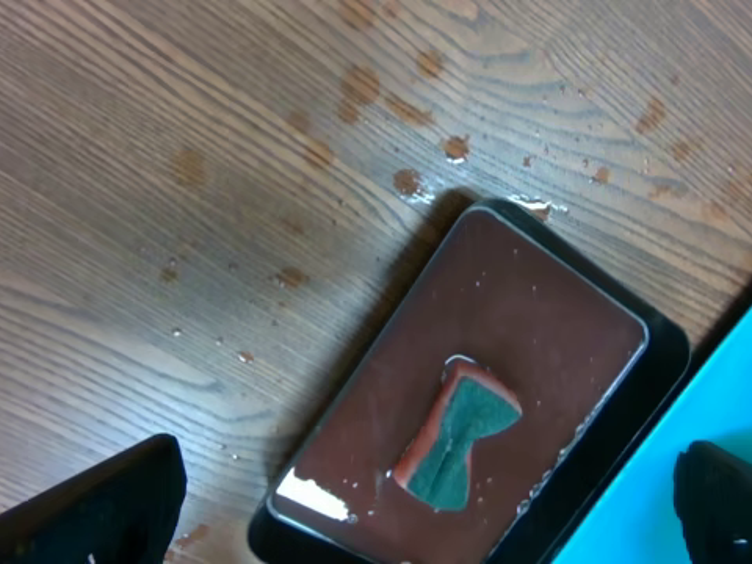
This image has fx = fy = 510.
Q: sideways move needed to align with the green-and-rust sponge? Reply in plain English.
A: The left/right displacement of the green-and-rust sponge relative to the tool tip is 0.030 meters to the right.
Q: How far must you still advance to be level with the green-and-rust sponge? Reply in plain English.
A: The fingertips would come level with the green-and-rust sponge after a forward move of 0.190 meters.
